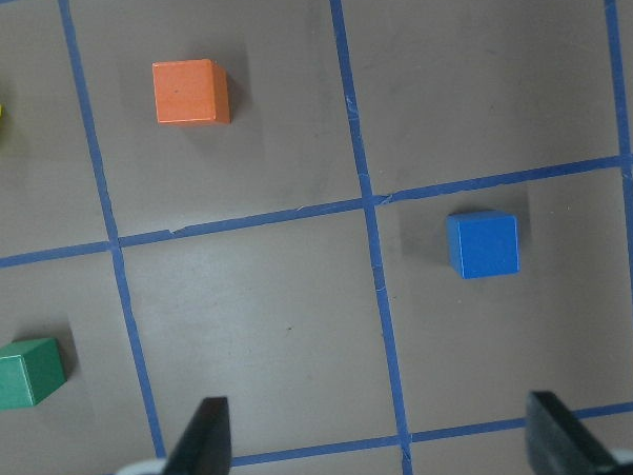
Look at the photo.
1. Whether the green cube is to the gripper's right. Yes or no?
no
2. i need the depth for the green cube
In inches, please. Roughly is fine.
approx. 17 inches
